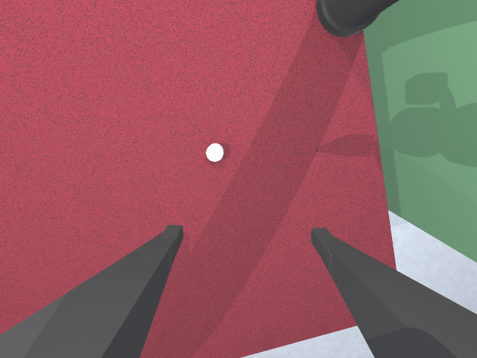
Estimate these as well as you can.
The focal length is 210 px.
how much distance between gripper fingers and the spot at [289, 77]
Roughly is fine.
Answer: about 0.29m
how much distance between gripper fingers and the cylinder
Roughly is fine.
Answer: about 0.23m
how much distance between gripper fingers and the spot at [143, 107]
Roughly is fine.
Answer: about 0.30m
